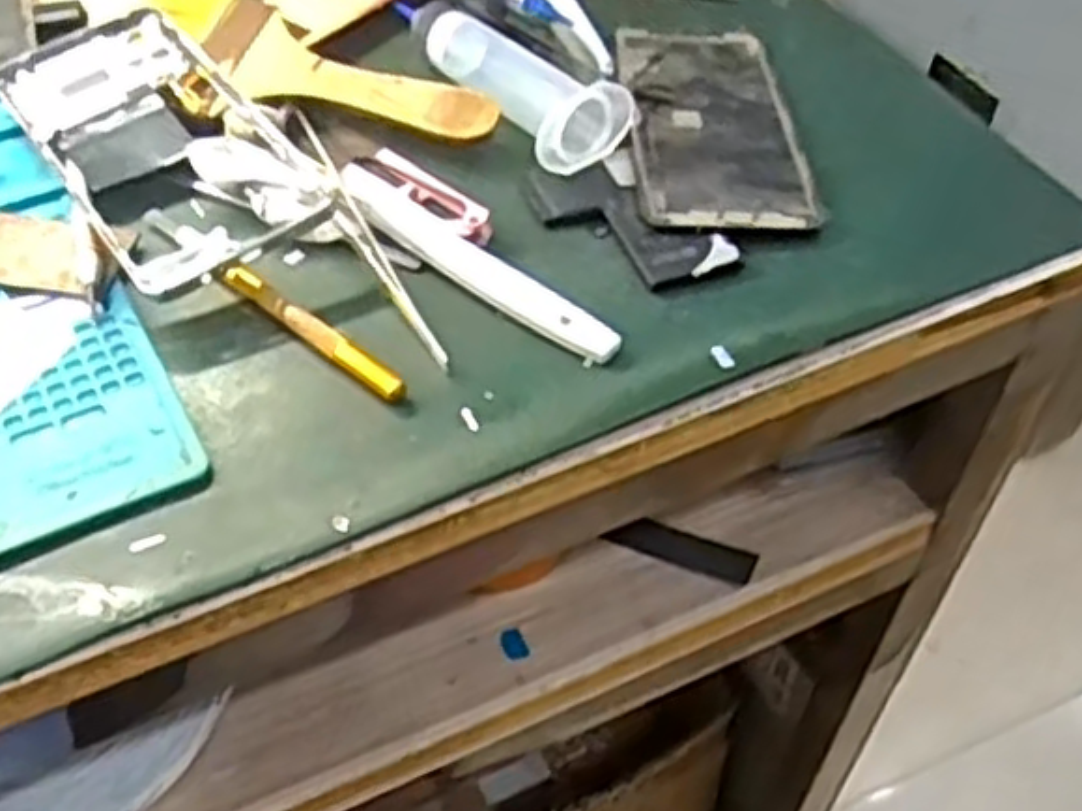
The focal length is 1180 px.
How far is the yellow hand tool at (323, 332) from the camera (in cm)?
39.9
